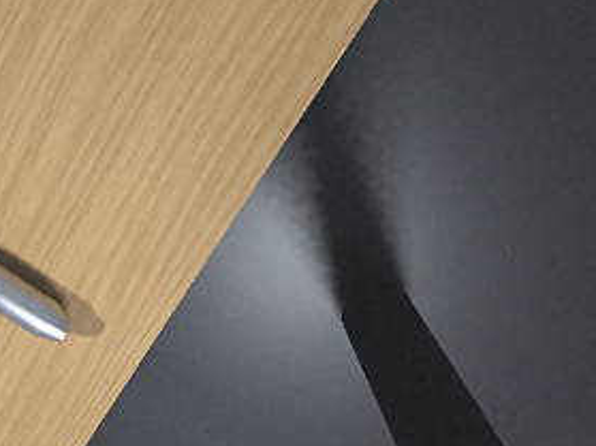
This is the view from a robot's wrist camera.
A string stretched from point (494, 400) to point (283, 90) would measure 0.98 m.
As the crow flies, point (445, 272) to point (223, 415) is 0.34 m.
The camera sees point (494, 400) at a depth of 1.13 m.
Point (99, 171) and point (530, 9) differ in depth, and the closer of them is point (99, 171).
Along the camera's viewing axis, point (445, 272) is 1.04 m out.
The distance from the camera to point (223, 415) is 1.07 m.
The camera depth at point (283, 90) is 0.22 m.
